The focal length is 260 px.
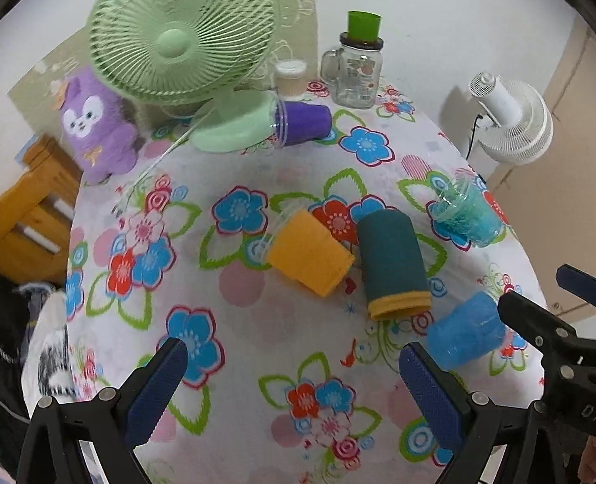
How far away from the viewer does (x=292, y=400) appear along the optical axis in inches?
8.84

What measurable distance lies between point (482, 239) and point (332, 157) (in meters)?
0.239

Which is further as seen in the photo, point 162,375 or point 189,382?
point 189,382

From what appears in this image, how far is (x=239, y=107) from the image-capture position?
399 mm

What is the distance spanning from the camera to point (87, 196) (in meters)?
0.368

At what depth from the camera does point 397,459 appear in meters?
0.185

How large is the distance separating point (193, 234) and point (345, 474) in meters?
0.341

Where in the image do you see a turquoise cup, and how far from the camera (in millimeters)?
[464,210], 256 millimeters

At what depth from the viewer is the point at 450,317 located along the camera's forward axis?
8.51 inches

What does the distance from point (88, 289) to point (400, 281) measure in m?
0.417

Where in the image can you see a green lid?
[363, 27]

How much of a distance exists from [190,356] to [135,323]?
9.1cm

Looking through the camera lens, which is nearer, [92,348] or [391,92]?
[92,348]

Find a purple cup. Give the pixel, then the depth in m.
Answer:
[304, 122], 0.335 m

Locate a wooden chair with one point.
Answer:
[10,231]

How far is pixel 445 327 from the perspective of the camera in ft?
0.685

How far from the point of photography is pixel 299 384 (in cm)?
23.2

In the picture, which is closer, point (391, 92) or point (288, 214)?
point (288, 214)

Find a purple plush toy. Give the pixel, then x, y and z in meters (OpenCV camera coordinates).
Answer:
[96,129], at (-0.327, -0.198, 0.293)

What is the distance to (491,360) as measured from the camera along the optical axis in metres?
0.226

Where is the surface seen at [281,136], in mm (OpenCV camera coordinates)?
(-22, -151, 343)

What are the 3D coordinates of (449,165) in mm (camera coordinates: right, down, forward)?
(253, -133, 362)

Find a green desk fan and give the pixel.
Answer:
(181, 39)
